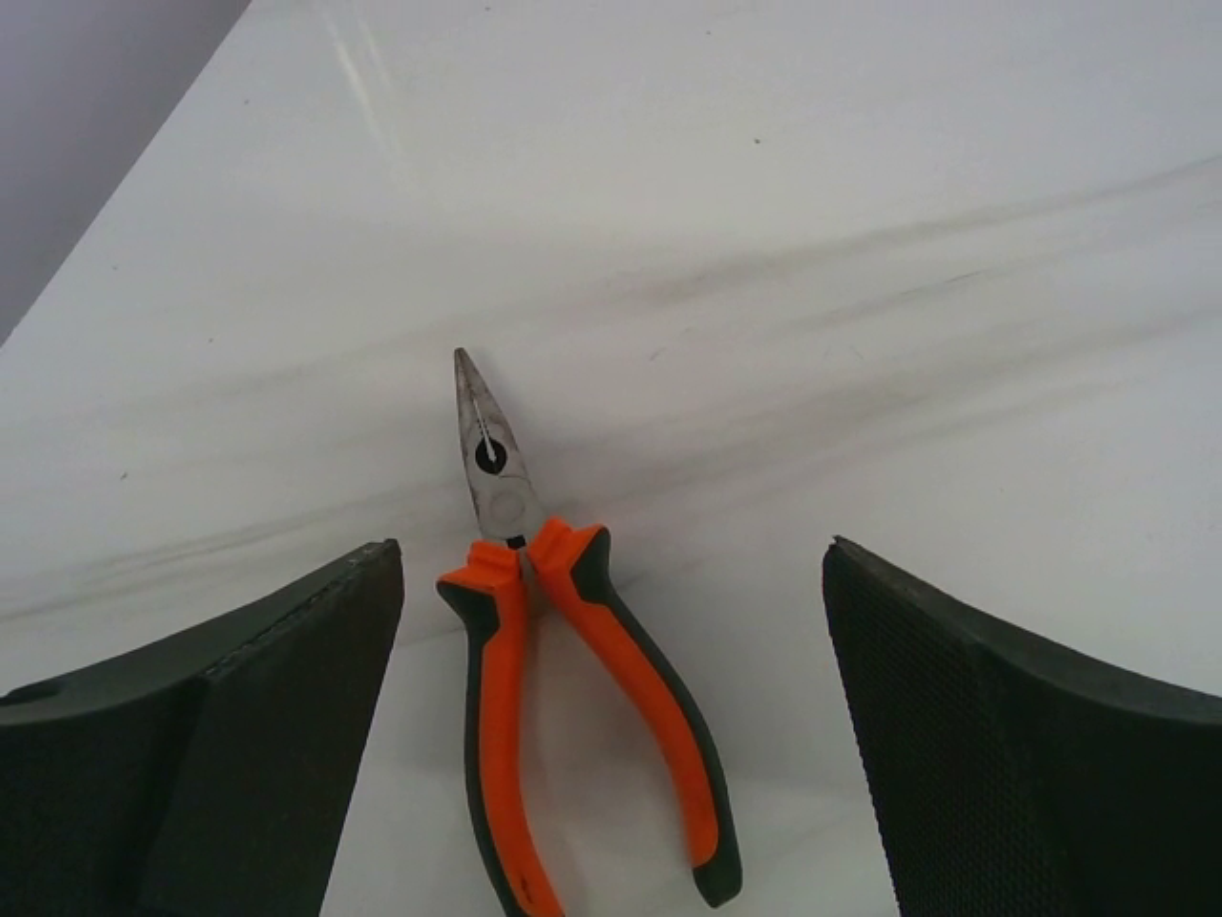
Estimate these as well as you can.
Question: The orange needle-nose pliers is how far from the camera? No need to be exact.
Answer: Estimated at 19 cm.

